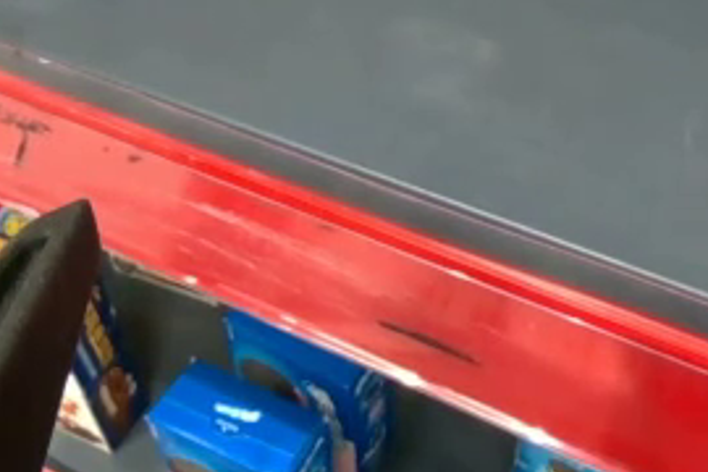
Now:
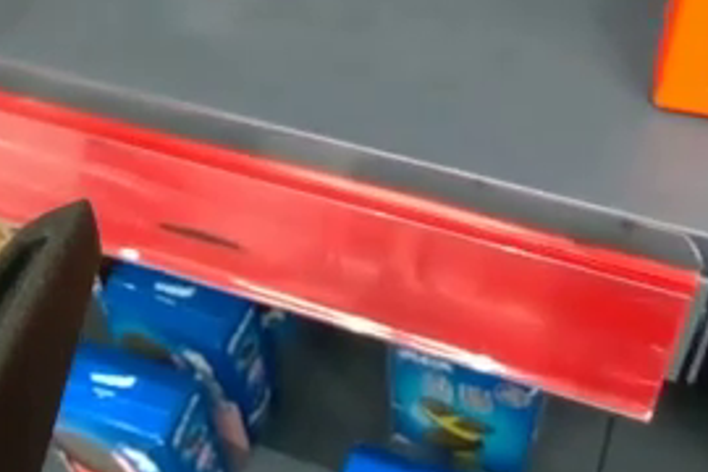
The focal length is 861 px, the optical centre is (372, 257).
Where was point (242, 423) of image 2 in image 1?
[355, 462]
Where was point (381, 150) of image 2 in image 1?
[658, 275]
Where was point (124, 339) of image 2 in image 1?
[243, 365]
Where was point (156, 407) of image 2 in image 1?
[280, 448]
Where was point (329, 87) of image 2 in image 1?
[588, 187]
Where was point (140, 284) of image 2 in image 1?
hidden
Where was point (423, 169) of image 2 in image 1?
out of view
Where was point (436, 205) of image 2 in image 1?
out of view
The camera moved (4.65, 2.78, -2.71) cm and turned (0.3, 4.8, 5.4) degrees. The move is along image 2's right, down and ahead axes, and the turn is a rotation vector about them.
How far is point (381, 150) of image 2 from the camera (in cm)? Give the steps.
Match in image 1: (658, 275)
Lens distortion: small
With the camera's turn undone = (658, 275) rotated by (-0.3, -4.8, -5.4) degrees = (581, 256)
Shift in x = 581 - 381 = 200 px
Pixels from centre = 581 - 372 = 209 px
Depth = (focal length · move right - pixels from centre · move ahead) / shift = (861 · 4.65 - 209 · (-2.71)) / 200 = (4003.65 - (-566.39)) / 200 = 4570.04 / 200 = 22.9 cm
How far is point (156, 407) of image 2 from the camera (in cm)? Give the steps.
Match in image 1: (280, 448)
Lens distortion: small
With the camera's turn undone = (280, 448) rotated by (-0.3, -4.8, -5.4) degrees = (225, 466)
Shift in x = 225 - 156 = 69 px
Pixels from centre = 225 - 372 = -147 px
Depth = (focal length · move right - pixels from centre · move ahead) / shift = (861 · 4.65 - (-147) · (-2.71)) / 69 = (4003.65 - 398.37) / 69 = 3605.28 / 69 = 52.3 cm
